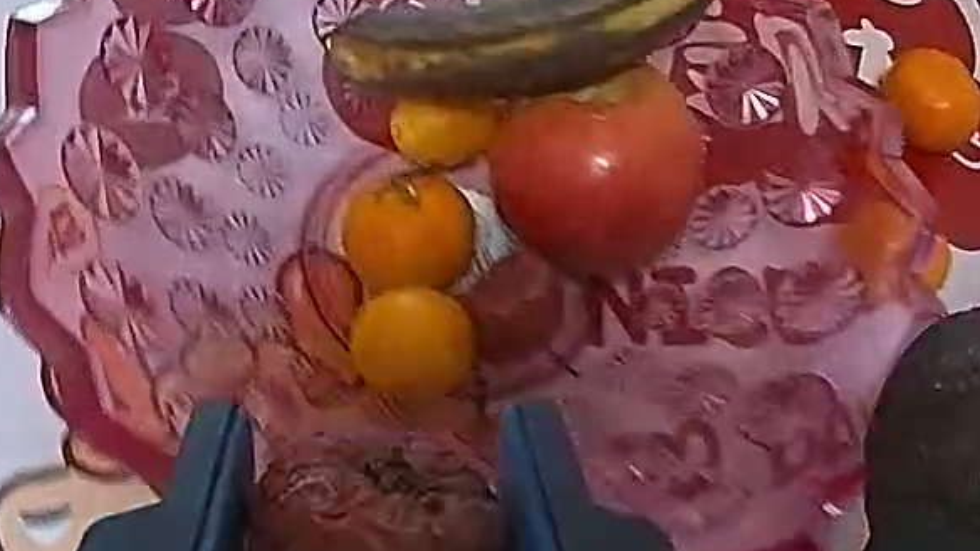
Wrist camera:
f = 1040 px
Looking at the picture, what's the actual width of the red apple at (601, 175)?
6.6 cm

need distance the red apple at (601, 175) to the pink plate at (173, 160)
12.6 cm

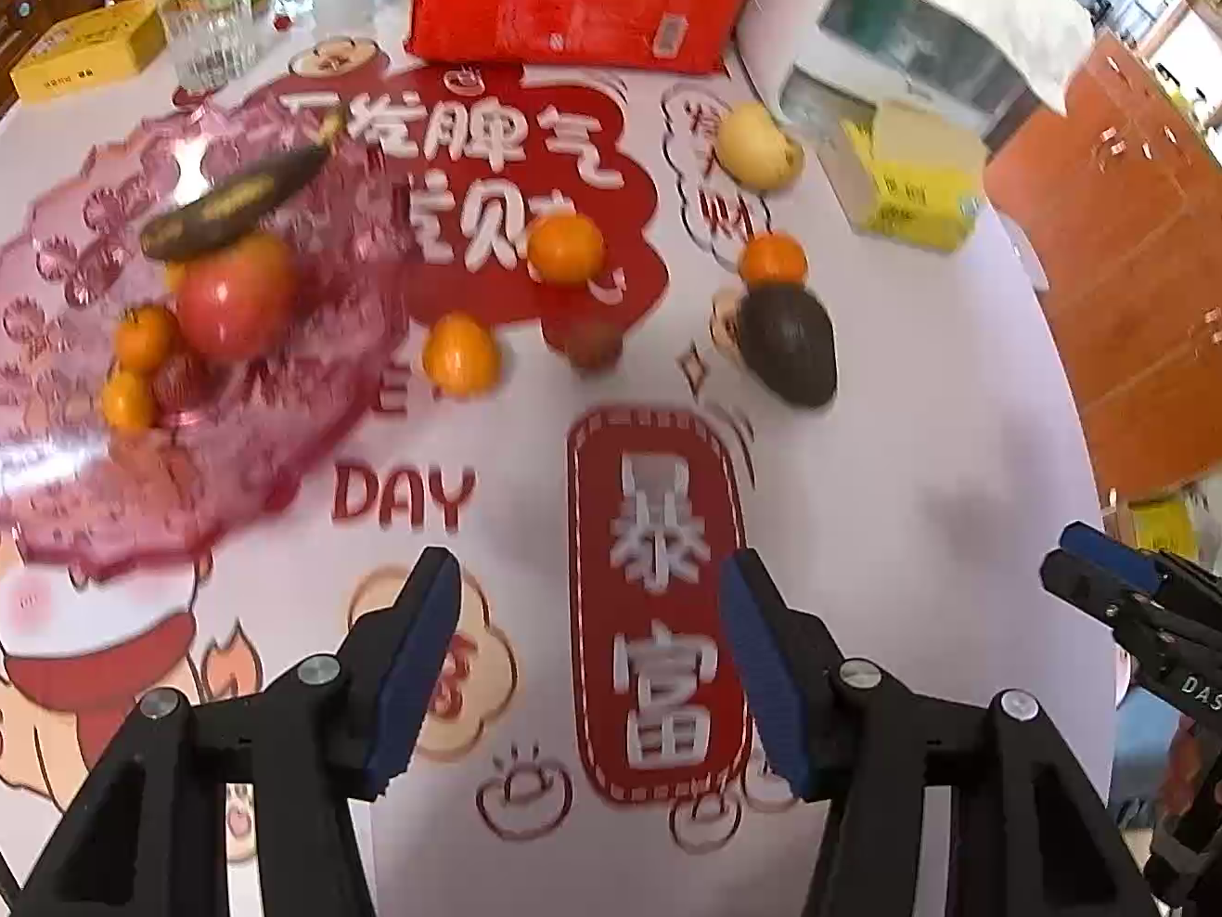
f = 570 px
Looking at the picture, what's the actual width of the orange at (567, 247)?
4.3 cm

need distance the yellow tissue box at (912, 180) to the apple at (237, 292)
48.8 cm

